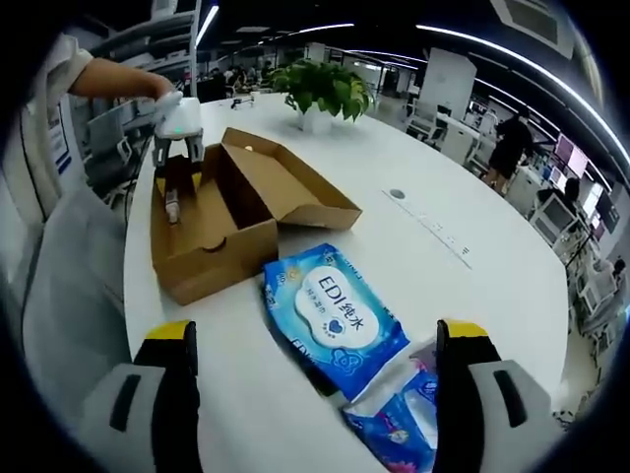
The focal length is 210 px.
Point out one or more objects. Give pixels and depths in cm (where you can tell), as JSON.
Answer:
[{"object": "white round table", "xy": [463, 266], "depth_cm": 32.7}, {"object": "potted green plant", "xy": [317, 94], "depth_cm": 58.0}, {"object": "small round grommet", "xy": [396, 194], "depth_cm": 47.2}, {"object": "grey mesh office chair", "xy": [59, 296]}]

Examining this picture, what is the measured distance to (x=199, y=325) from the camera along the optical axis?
21.4cm

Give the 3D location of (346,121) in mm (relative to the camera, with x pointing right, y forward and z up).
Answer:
(156, 924, 556)

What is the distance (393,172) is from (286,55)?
694.1 centimetres

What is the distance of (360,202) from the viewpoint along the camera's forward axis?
0.430 m

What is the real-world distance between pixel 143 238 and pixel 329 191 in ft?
1.229

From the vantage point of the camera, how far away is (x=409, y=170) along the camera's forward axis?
58.8cm

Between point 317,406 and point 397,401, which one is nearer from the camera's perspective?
point 397,401

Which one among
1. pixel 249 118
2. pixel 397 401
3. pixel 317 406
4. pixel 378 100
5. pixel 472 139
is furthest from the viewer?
pixel 378 100

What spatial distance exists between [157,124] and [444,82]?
5933 millimetres

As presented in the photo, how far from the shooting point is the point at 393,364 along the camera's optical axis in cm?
20.5

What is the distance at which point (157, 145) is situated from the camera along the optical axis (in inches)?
10.19

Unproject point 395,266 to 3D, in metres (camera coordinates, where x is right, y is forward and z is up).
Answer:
(0.128, 0.316, -0.054)

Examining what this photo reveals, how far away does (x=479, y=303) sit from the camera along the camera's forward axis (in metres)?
0.269

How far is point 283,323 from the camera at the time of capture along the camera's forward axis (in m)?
0.206

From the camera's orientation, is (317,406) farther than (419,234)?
No

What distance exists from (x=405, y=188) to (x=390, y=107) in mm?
5485

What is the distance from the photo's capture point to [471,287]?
29.3cm
